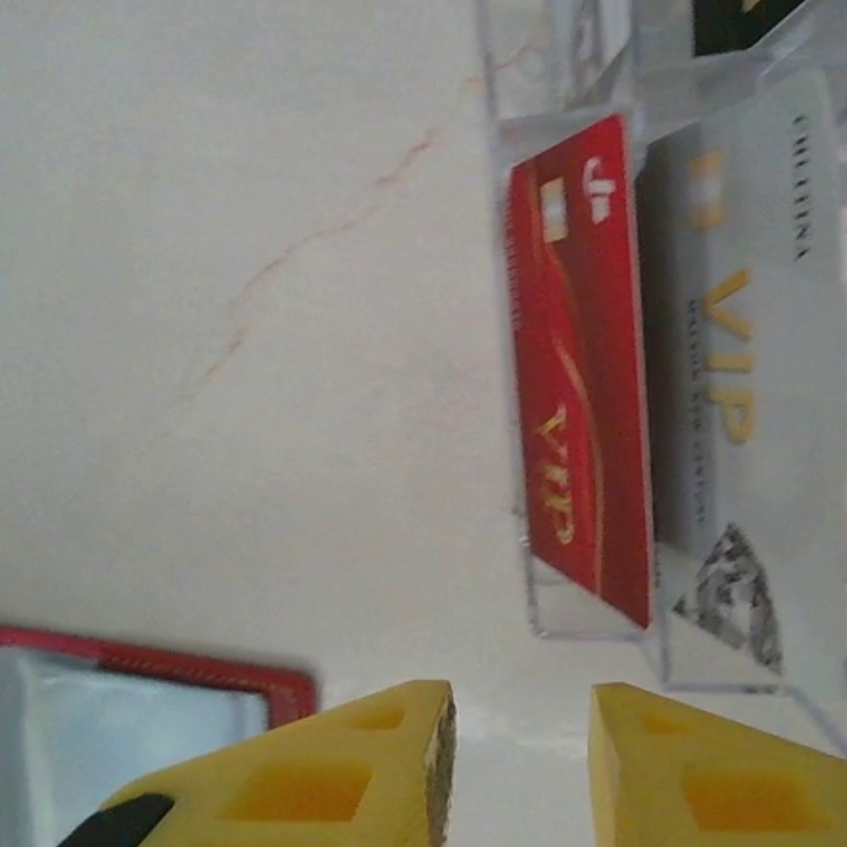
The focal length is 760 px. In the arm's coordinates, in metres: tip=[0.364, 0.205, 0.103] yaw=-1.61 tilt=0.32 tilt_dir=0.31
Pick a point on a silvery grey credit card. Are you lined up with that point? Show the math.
Silvery grey credit card: pixel (746, 371)
Where the gripper would land: (557, 553)
Offset right in the image ≈ 0.030 m
Offset up in the image ≈ 0.041 m
Image right, in the arm's axes = (cos(yaw), sin(yaw)) = (cos(-1.61), sin(-1.61)) = (-0.039, -0.999)
Image up, in the arm's axes = (-sin(yaw), cos(yaw)) = (0.999, -0.039)
Move = offset right × image right + offset up × image up = 0.030 × (-0.039, -0.999) + 0.041 × (0.999, -0.039) = (0.040, -0.032) m
Target = tip + move = (0.364, 0.205) + (0.040, -0.032) = (0.404, 0.173) m
Distance to move = √(0.040² + (-0.032)²) = 0.051 m
Lined up (within 0.02 m)? 0.051 ≥ 0.02, so no
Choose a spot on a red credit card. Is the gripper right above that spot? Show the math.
Red credit card: pixel (577, 371)
Where the gripper would land: (557, 553)
Offset right in the image ≈ 0.003 m
Offset up in the image ≈ 0.039 m
Image right, in the arm's axes = (cos(yaw), sin(yaw)) = (cos(-1.61), sin(-1.61)) = (-0.039, -0.999)
Image up, in the arm's axes = (-sin(yaw), cos(yaw)) = (0.999, -0.039)
Move = offset right × image right + offset up × image up = 0.003 × (-0.039, -0.999) + 0.039 × (0.999, -0.039) = (0.039, -0.005) m
Target = tip + move = (0.364, 0.205) + (0.039, -0.005) = (0.403, 0.200) m
Distance to move = √(0.039² + (-0.005)²) = 0.039 m
Lined up (within 0.02 m)? 0.039 ≥ 0.02, so no
